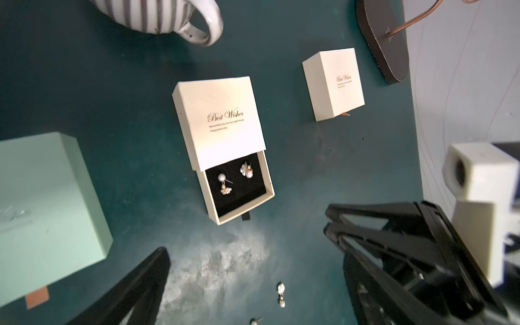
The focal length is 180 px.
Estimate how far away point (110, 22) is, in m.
0.165
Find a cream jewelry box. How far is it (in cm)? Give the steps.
Location: (219, 112)
Edge pixels: (209, 80), (240, 215)
Size in the image = √((240 - 209)² + (215 - 80)²) = 139 px
True size ≈ 13.2 cm
Depth = focal length · true size / size in the image = 180 · 13.2 / 139 = 17.1 cm
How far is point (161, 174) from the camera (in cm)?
18.4
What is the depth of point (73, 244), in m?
0.125
